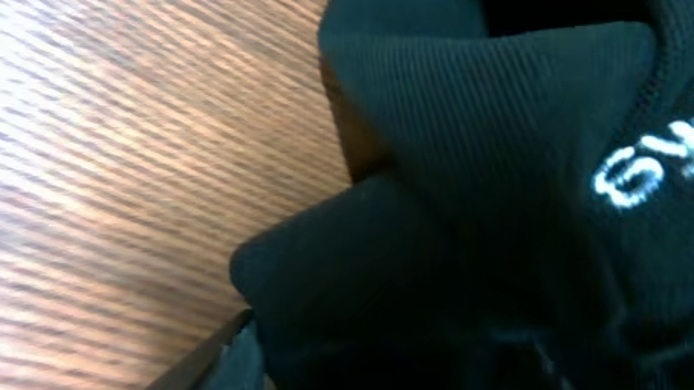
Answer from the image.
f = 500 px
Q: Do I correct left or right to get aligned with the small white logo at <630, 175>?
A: right
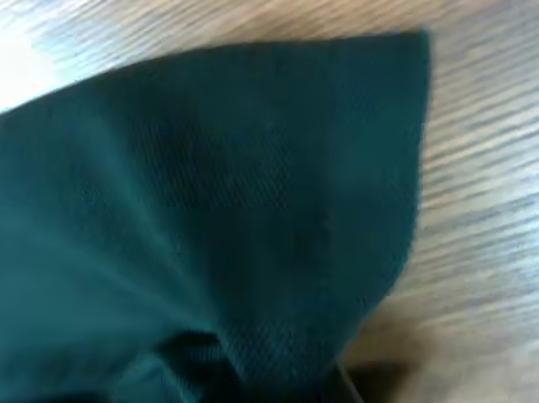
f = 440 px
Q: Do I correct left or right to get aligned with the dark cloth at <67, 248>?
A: left
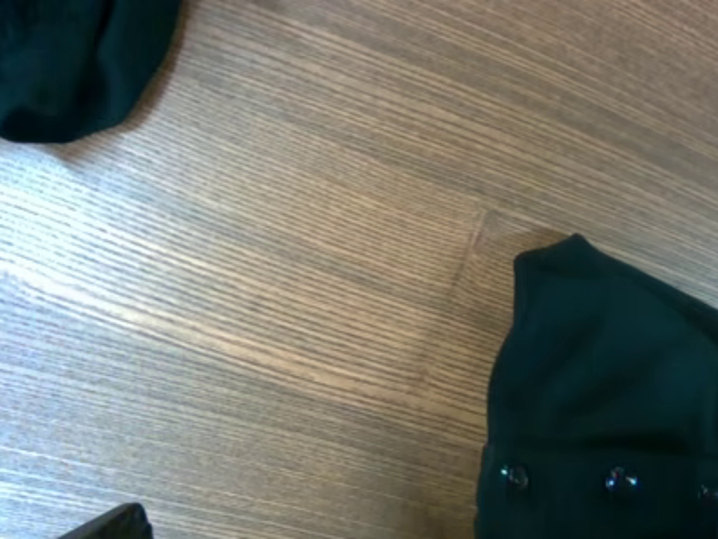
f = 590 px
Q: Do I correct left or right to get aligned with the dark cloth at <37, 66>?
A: left
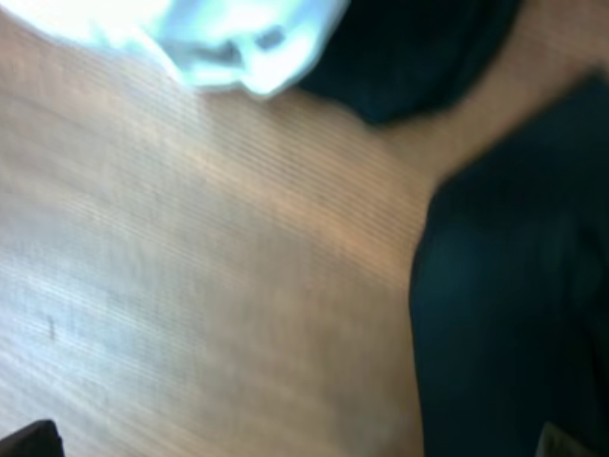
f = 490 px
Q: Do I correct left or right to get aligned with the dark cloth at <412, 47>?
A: right
